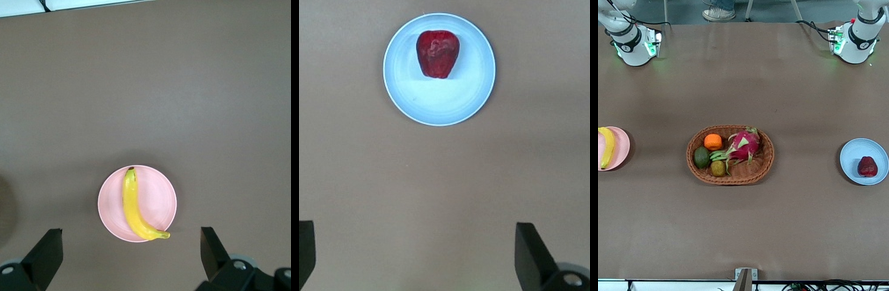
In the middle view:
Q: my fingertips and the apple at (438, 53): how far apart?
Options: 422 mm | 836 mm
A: 422 mm
